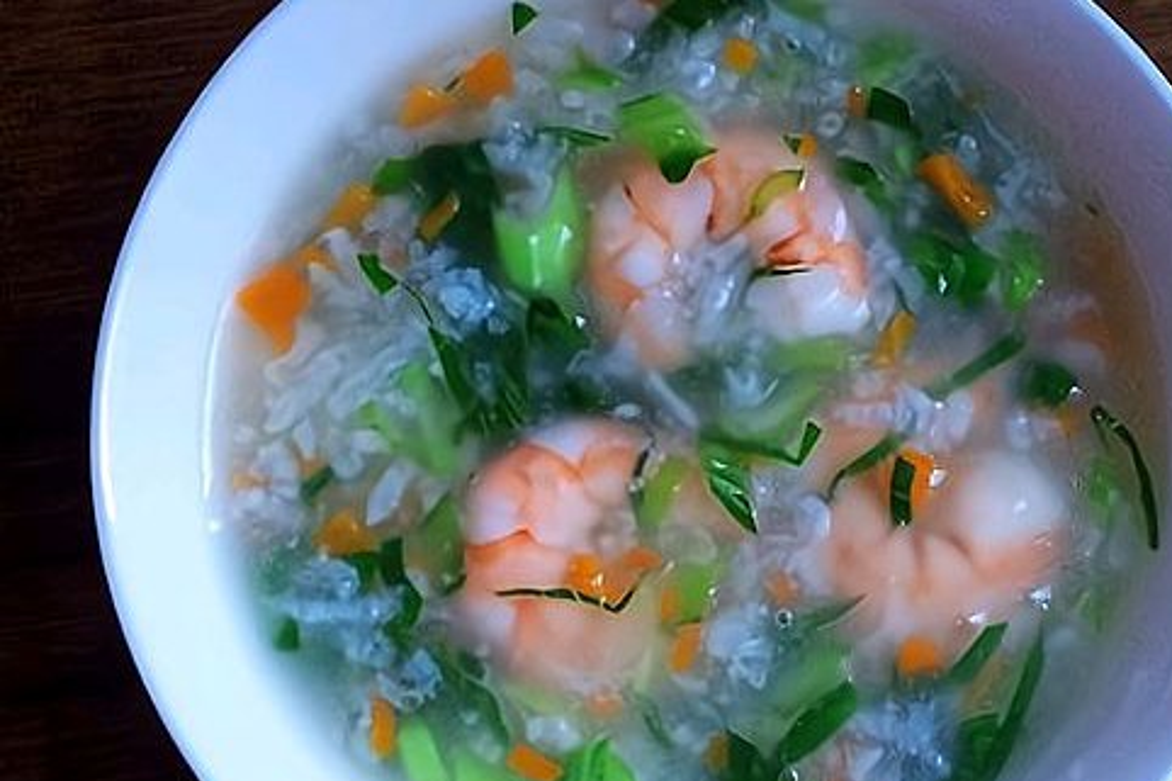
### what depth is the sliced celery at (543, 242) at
0.425 meters.

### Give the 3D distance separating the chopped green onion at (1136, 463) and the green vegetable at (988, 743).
0.043 meters.

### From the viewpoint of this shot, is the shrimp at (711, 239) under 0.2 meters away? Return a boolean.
False

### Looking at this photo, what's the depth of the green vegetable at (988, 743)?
0.432 meters.

